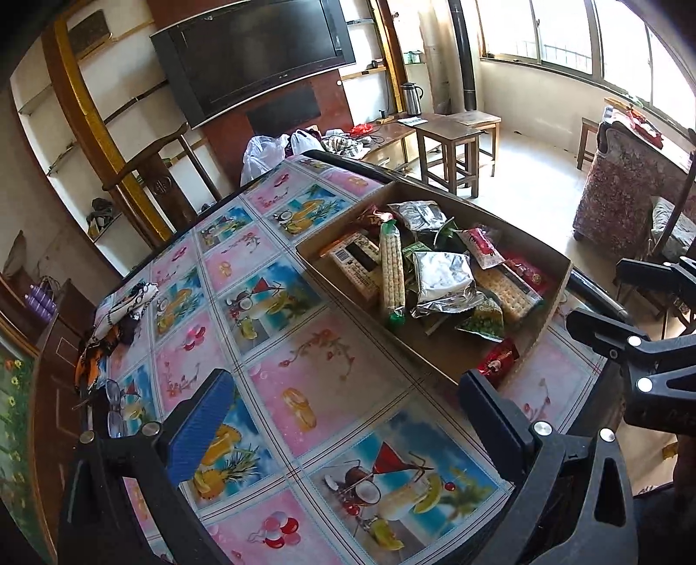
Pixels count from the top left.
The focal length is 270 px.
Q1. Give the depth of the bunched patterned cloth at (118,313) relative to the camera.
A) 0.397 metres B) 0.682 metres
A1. A

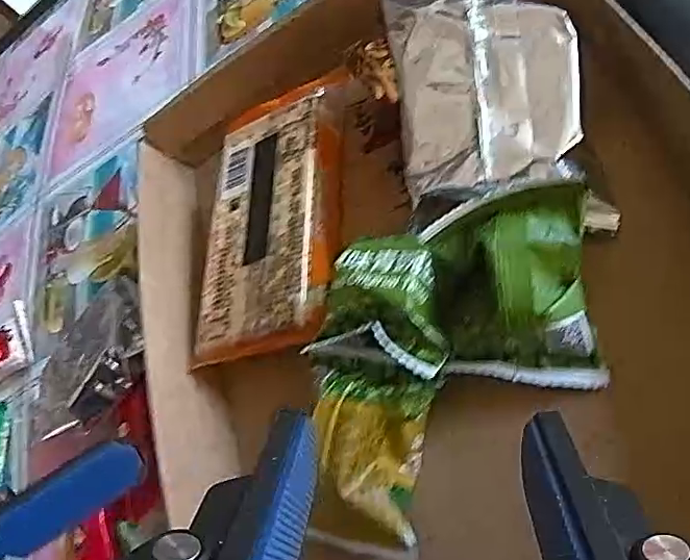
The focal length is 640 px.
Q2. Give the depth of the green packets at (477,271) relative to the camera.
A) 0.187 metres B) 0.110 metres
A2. A

